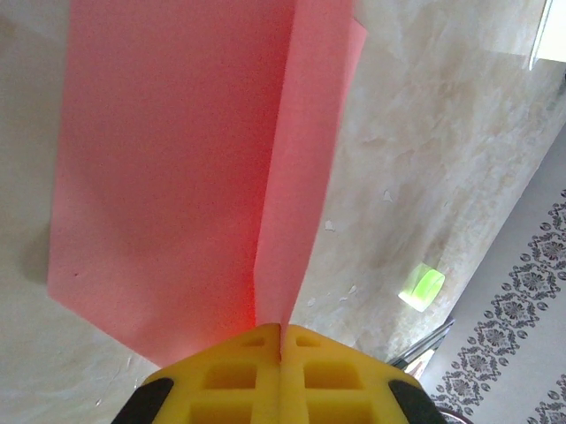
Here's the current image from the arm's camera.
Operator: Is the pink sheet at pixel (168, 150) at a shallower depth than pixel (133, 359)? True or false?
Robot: true
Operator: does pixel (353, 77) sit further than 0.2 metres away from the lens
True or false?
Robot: false
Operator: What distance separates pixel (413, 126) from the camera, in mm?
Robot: Somewhere near 191 millimetres.
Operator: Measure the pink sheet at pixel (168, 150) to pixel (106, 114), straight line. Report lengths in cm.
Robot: 2.0 centimetres
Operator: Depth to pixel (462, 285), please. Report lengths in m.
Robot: It's roughly 0.536 metres from the lens.
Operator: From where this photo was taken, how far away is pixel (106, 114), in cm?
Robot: Close to 8.4 centimetres.
